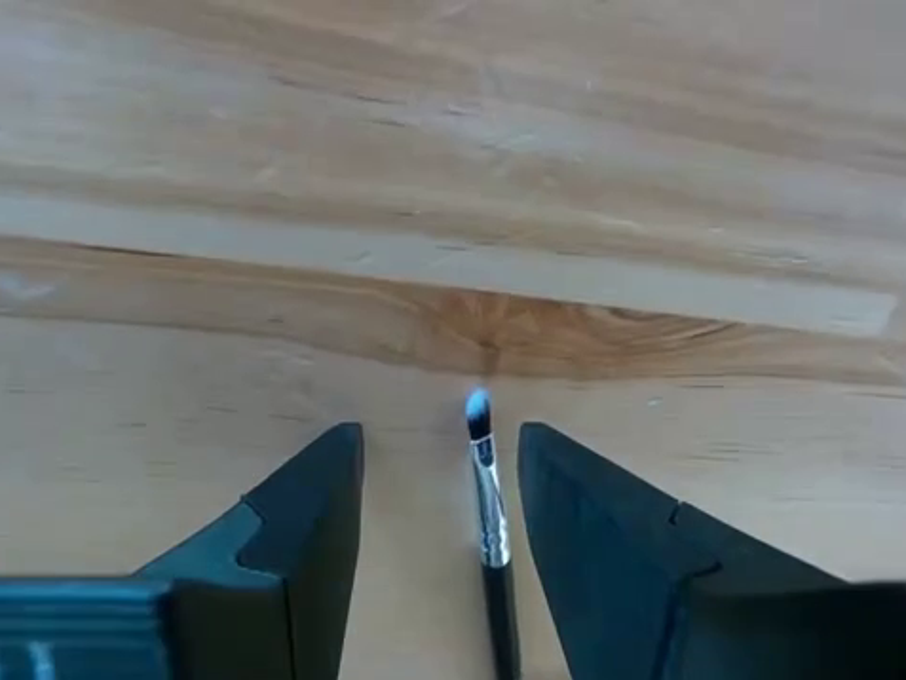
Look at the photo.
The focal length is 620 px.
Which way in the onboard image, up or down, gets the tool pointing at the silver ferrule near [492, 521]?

down

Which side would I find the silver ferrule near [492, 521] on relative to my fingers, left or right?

right

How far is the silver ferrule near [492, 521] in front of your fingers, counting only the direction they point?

1.1 centimeters

